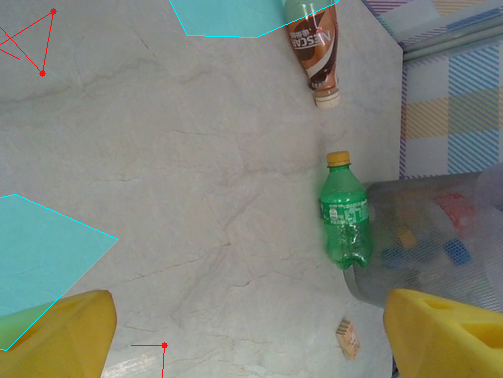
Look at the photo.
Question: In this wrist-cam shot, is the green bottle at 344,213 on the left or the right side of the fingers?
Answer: right

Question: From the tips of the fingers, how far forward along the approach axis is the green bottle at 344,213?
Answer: 27.9 centimeters

